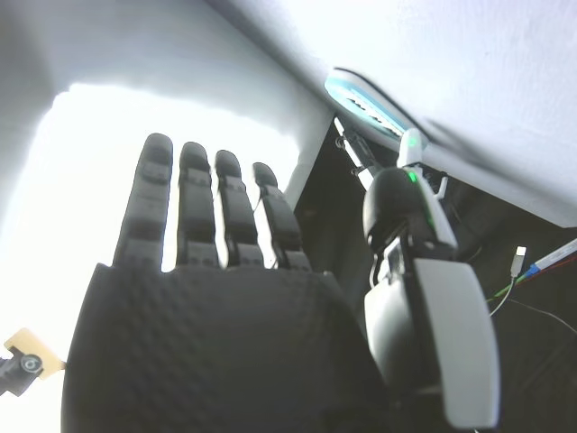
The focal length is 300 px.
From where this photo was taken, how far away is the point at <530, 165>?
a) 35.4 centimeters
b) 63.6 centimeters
a
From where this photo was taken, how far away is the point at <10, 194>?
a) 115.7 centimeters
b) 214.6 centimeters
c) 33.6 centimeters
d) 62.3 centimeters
c
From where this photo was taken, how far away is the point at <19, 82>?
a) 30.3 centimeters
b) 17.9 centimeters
a
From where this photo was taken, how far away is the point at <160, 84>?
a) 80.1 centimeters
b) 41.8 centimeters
b
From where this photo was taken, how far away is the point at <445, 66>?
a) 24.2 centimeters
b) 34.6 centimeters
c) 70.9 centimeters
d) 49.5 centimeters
a
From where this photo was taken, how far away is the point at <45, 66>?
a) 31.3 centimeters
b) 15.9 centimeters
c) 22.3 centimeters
a
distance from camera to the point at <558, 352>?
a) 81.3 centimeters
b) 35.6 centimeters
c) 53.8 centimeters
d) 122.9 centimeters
a
